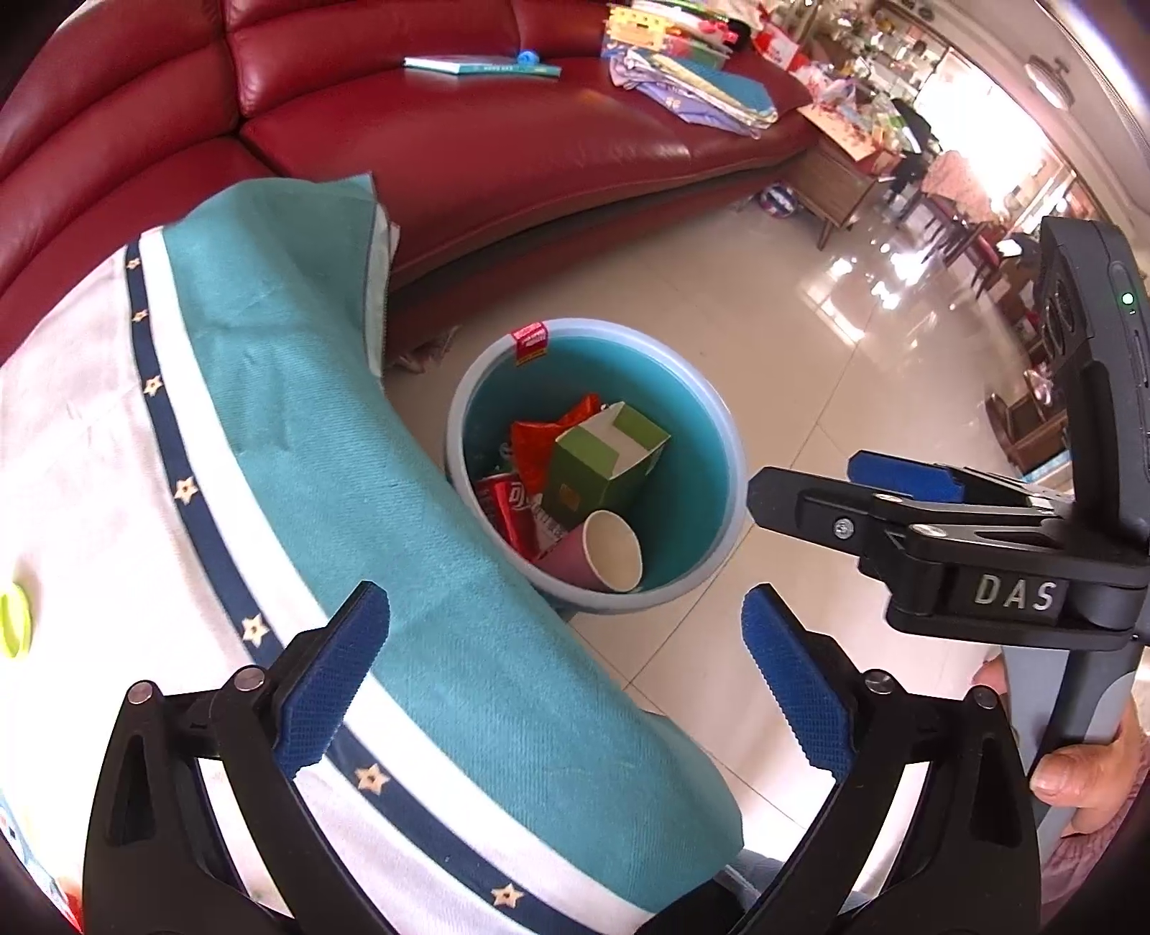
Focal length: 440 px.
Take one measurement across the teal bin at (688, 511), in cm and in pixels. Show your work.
True size ≈ 23.0 cm
Edge pixels: (505, 336), (696, 586)
Size in pixels = √((696 - 505)² + (586 - 336)²) = 315 px
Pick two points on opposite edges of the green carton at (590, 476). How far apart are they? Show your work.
True size ≈ 13.1 cm
Edge pixels: (560, 523), (634, 409)
Size in pixels = √((634 - 560)² + (523 - 409)²) = 136 px
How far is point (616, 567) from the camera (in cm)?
37.0
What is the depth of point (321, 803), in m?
0.139
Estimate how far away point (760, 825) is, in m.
0.572
